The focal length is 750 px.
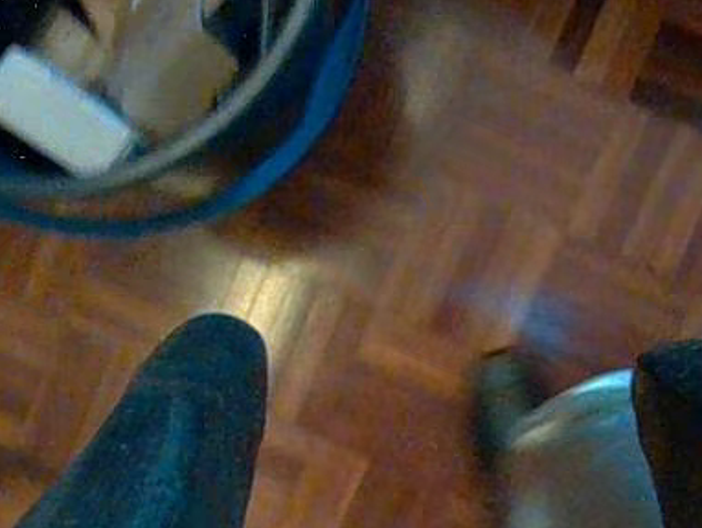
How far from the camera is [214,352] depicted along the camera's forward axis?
0.086 m

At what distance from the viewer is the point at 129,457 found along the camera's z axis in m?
0.065

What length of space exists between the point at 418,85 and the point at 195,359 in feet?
1.912

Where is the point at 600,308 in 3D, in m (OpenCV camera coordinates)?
(0.212, 0.038, 0.620)

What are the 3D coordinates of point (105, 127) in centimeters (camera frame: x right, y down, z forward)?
(-14.6, -8.0, 45.8)

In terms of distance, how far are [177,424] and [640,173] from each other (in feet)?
2.014

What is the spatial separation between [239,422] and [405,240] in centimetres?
56.4

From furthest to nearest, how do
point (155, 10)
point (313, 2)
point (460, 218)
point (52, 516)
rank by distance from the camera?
point (460, 218), point (155, 10), point (313, 2), point (52, 516)

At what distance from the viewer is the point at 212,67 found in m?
0.439

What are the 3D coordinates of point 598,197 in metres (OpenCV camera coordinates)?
(0.209, -0.056, 0.621)

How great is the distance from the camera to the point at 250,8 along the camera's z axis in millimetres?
420

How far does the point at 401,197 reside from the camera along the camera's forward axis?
2.098 ft

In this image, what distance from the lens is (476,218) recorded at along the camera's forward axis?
2.072 feet

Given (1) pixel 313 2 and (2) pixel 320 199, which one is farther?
(2) pixel 320 199

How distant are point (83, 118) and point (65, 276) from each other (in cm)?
25.8

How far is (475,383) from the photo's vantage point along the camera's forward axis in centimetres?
62.6

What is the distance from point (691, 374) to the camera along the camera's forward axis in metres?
0.083

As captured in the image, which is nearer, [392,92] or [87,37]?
[87,37]

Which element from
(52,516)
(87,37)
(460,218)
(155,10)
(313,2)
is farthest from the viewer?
(460,218)

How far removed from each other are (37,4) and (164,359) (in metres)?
0.538

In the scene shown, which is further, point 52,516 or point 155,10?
point 155,10

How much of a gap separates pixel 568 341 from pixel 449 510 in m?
0.180

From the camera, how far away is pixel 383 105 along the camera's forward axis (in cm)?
64.2
